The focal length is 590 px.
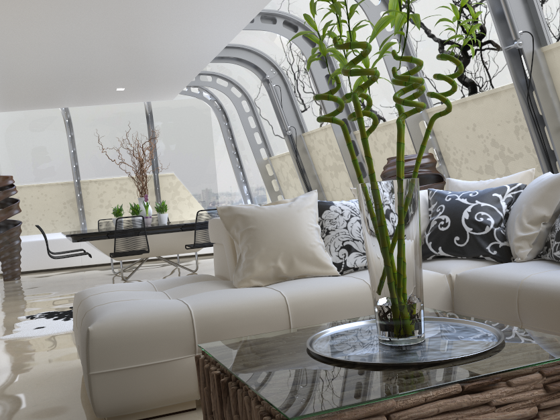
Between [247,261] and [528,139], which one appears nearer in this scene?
[247,261]

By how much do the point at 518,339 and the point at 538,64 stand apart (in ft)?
11.4

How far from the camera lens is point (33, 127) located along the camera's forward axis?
11.3 metres

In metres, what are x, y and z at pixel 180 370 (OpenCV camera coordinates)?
(-0.44, 0.70, 2.61)

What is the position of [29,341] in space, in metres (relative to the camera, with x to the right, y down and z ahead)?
(-1.98, 1.03, 4.65)

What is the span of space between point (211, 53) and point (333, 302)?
213 inches

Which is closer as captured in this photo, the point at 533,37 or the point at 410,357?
the point at 410,357

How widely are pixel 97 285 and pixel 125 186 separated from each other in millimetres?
3959

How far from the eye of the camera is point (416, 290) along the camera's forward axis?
1880mm

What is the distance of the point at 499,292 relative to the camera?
282 centimetres

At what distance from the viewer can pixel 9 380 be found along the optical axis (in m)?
3.51

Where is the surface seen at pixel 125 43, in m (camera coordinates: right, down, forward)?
(-1.78, -1.92, 6.79)

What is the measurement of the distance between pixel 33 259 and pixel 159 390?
32.0 feet

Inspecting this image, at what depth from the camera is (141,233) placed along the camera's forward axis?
7657 mm

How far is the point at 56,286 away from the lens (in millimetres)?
8533

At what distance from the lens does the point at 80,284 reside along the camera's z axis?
28.3ft

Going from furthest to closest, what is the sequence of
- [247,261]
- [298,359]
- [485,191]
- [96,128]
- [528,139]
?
[96,128] → [528,139] → [485,191] → [247,261] → [298,359]

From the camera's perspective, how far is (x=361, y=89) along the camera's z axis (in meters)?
1.90

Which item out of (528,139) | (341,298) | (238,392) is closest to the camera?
(238,392)

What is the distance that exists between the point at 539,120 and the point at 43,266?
955cm

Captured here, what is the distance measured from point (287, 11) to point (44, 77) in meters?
3.43

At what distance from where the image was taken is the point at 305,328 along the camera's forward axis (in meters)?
2.25

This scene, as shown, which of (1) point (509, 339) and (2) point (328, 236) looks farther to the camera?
(2) point (328, 236)
